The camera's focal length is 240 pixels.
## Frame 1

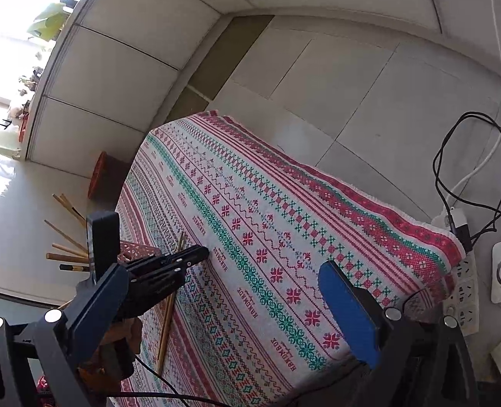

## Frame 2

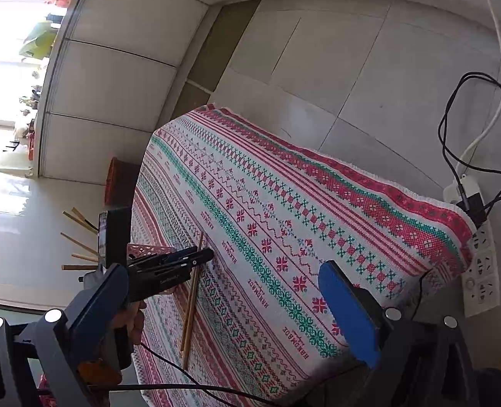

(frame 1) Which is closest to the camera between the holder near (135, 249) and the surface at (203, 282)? the surface at (203, 282)
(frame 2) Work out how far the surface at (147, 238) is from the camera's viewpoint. 22.2 inches
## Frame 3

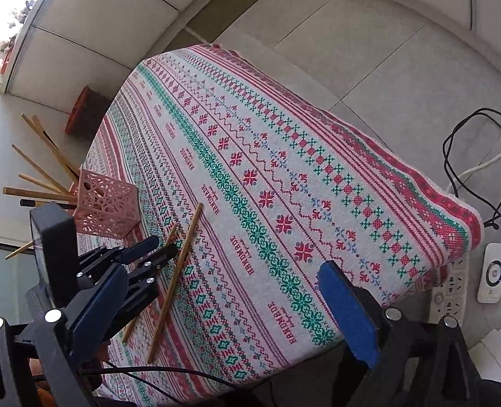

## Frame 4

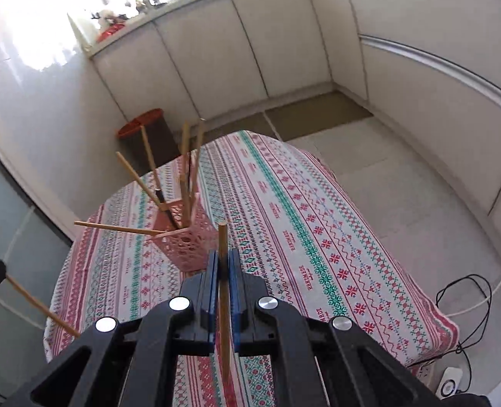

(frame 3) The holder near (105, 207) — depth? 10.9 inches
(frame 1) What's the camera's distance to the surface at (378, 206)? 8.3 inches
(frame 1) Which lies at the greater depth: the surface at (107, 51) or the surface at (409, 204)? the surface at (107, 51)
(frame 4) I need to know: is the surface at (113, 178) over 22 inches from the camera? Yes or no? yes
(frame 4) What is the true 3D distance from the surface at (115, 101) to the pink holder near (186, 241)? 47.1 inches
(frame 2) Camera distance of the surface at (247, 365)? 9.5 inches
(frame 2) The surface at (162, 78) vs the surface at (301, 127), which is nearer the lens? the surface at (301, 127)
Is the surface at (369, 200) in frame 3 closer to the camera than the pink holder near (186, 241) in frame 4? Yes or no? yes
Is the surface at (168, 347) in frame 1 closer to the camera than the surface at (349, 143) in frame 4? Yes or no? yes
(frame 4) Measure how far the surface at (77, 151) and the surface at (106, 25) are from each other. 46.1 inches
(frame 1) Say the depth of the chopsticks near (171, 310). 13.3 inches
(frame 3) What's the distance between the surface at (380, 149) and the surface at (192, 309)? 9.9 inches
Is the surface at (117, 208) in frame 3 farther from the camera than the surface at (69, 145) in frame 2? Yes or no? no
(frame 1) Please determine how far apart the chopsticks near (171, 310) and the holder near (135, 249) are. 4.8 inches
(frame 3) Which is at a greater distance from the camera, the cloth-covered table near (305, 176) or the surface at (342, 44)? the surface at (342, 44)
